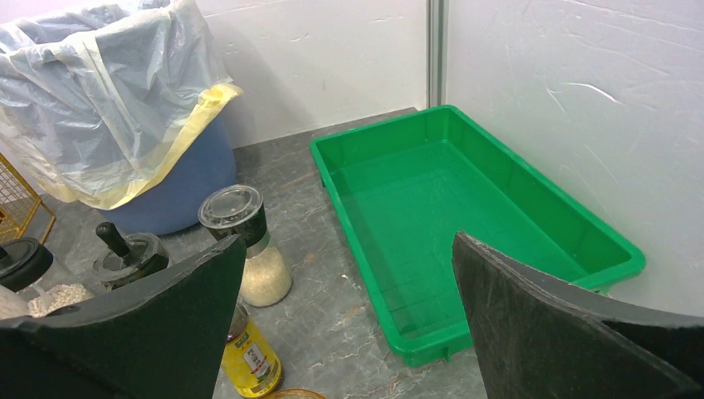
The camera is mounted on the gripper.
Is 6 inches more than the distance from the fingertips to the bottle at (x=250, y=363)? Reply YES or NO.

NO

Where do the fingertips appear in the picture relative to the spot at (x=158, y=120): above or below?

below

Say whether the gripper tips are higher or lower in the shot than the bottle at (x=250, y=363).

higher

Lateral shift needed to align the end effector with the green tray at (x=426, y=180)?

right by 4.6 inches

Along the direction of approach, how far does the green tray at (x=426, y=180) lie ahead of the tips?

11.2 inches

